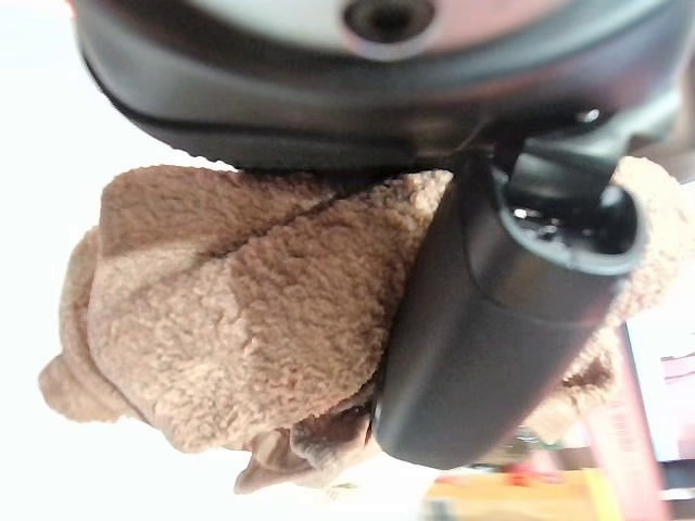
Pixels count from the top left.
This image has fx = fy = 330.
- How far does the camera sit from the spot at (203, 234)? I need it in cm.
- Seen from the camera, the spot at (203, 234) lies at a depth of 6.7 centimetres.
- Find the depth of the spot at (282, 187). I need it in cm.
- The distance between the lens and the spot at (282, 187) is 6.9 centimetres.
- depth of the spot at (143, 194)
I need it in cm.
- From where the picture was taken, the spot at (143, 194) is about 6.8 centimetres away.
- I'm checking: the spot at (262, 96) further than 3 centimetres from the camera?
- Yes
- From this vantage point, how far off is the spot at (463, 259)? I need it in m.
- The distance between the lens and the spot at (463, 259) is 0.057 metres.
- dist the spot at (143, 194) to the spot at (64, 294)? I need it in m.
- The straight-line distance between the spot at (143, 194) and the spot at (64, 294) is 0.040 metres.
